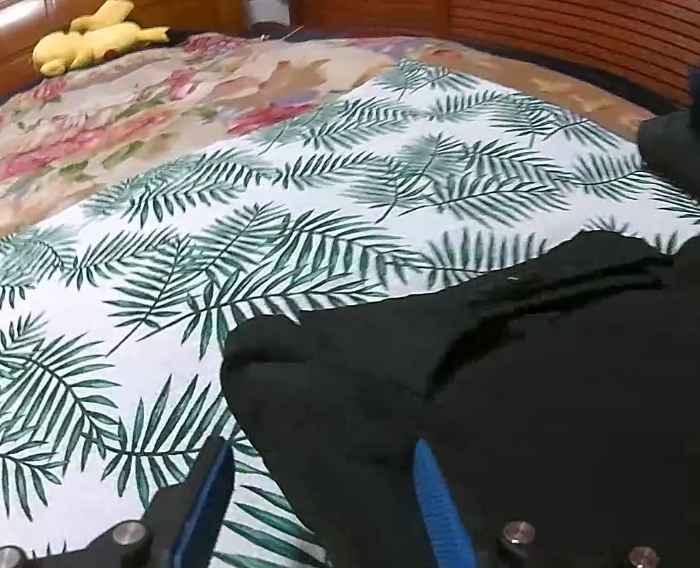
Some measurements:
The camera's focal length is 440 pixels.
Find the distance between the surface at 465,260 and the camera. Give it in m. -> Roughly 0.285 metres.
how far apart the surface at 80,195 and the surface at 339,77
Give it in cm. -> That's roughly 41.9 centimetres.
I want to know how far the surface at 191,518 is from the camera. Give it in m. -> Close to 0.075 metres.
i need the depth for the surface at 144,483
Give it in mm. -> 169 millimetres or so.
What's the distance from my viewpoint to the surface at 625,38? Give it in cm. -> Approximately 58.5 centimetres.
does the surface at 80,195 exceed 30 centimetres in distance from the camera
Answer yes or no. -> yes
